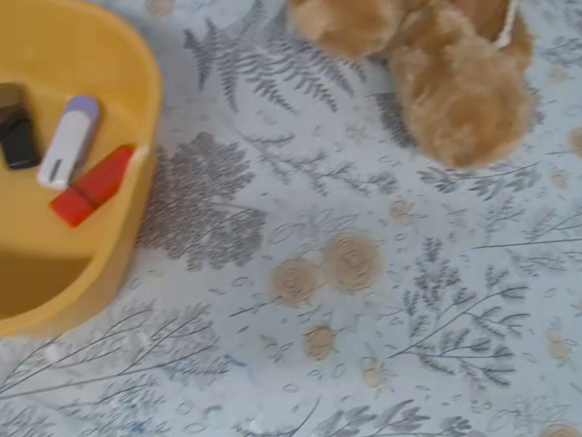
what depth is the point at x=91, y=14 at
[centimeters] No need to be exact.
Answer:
24
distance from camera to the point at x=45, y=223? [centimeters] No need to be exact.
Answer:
26
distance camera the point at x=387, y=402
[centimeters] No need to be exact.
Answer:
24
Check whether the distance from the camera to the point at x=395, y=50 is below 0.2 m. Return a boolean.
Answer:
False
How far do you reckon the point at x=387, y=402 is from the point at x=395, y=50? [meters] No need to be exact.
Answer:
0.21
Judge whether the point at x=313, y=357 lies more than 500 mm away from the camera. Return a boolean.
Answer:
False
